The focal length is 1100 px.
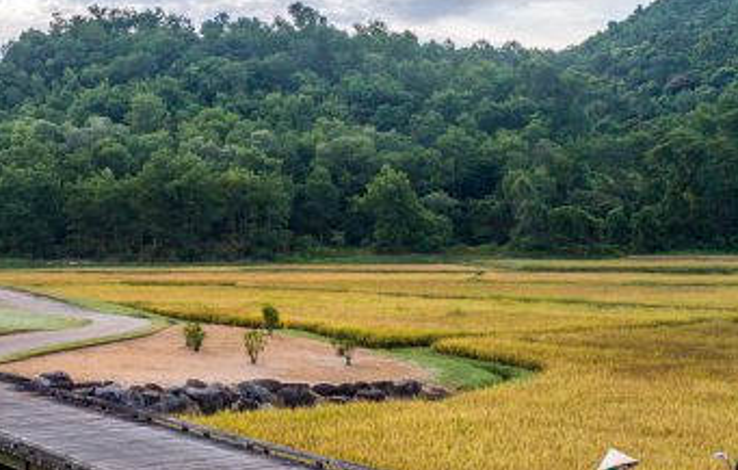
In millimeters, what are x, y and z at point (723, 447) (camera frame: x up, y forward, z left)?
(-3832, 20565, -6278)

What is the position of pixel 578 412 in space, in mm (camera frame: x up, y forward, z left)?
(-3725, 23588, -4324)

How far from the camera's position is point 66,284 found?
203 ft

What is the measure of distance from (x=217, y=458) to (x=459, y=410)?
30.4ft

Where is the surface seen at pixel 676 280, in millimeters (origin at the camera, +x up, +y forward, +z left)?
(-2840, 68105, -17777)

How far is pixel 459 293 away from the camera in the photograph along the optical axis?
58.3 m

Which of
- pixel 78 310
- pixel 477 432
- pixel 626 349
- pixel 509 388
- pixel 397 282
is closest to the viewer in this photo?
pixel 477 432

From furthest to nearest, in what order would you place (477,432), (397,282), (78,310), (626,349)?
(397,282) > (78,310) > (626,349) > (477,432)

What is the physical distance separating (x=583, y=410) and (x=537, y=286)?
39.8 metres

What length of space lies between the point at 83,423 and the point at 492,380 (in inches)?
593

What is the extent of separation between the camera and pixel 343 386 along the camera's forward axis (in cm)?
2625

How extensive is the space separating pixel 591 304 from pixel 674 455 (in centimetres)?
3386

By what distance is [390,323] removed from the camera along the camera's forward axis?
4062 cm

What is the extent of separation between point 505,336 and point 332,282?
3006 centimetres

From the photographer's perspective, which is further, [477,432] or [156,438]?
[477,432]

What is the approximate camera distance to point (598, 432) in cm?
2137

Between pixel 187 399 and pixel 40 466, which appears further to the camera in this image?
pixel 187 399

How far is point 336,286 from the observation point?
63.2 m

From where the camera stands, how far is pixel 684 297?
55151 millimetres

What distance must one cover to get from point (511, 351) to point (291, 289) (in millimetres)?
28104

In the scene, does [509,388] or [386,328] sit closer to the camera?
[509,388]

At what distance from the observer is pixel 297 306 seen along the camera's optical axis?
48470 mm

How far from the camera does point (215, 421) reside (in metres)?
21.7
